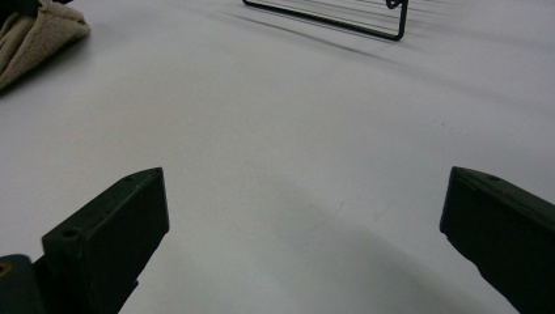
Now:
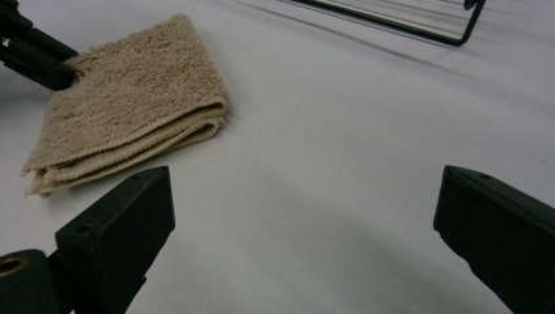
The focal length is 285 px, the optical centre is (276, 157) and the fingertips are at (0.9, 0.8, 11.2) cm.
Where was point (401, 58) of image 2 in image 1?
[348, 51]
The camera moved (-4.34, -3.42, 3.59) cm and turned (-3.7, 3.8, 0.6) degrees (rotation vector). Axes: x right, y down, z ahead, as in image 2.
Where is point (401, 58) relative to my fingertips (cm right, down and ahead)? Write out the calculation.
In image 1: (348, 51)
Lens distortion: small
Without the rotation = (348, 51) rotated by (3.7, -3.8, -0.6) degrees = (329, 31)
Parallax in x = 329 - 401 = -72 px
Pixels from centre = 329 - 276 = 53 px
Depth = (focal length × move right - pixels from centre × move ahead) / parallax = (285 × (-4.34) - 53 × 3.59) / (-72) = (-1236.9 - 190.27) / (-72) = -1427.17 / (-72) = 19.8 cm
Right of the camera = (x - centre x) × depth / focal length = (401 - 276) × 19.8 / 285 = 8.7 cm
Down from the camera = (y - centre y) × depth / focal length = (58 - 157) × 19.8 / 285 = -6.9 cm
Offset = (right, down, depth) - fingertips = (8.7, -6.9, 19.8) - (0.9, 0.8, 11.2) = (7.8, -7.7, 8.6) cm
Between the fingers? no
